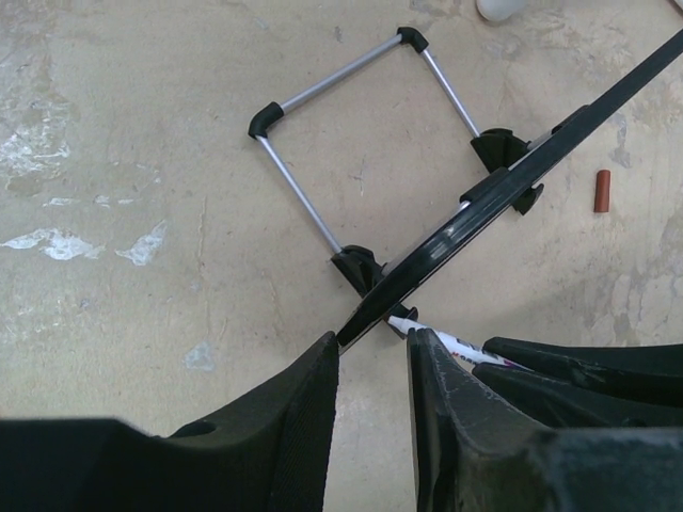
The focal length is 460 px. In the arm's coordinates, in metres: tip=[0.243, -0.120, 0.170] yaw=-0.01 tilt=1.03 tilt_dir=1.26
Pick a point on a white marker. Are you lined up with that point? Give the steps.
White marker: at (469, 349)
Where the gripper would land if lowered vertically: (277, 324)
Offset right in the image ≈ 0.083 m
Offset up in the image ≈ -0.011 m
Image right, in the arm's axes = (cos(yaw), sin(yaw)) = (cos(-0.01), sin(-0.01)) = (1.000, -0.010)
Image up, in the arm's axes = (-sin(yaw), cos(yaw)) = (0.010, 1.000)
Move = offset right × image right + offset up × image up = 0.083 × (1.000, -0.010) + (-0.011) × (0.010, 1.000) = (0.083, -0.012) m
Target = tip + move = (0.243, -0.120) + (0.083, -0.012) = (0.326, -0.132) m
Distance to move = √(0.083² + (-0.012)²) = 0.084 m
Lined up (within 0.02 m)? 0.084 ≥ 0.02, so no
